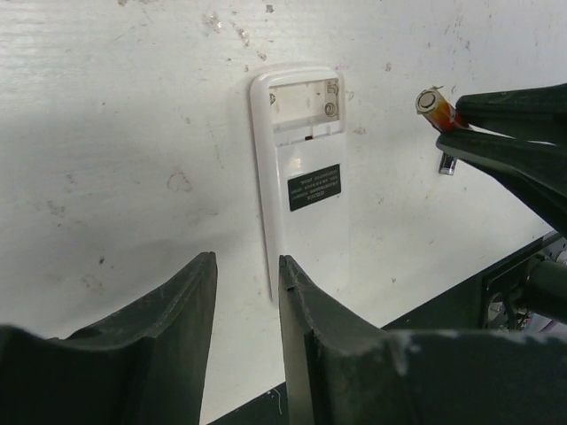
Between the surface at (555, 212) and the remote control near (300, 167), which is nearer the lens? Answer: surface at (555, 212)
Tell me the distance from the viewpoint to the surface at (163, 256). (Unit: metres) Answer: 0.181
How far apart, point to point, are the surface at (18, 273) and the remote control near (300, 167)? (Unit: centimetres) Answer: 13.4
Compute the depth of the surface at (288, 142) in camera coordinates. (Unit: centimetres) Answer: 19.1
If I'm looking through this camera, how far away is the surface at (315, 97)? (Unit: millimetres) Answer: 203
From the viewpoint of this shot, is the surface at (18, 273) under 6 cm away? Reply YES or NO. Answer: NO
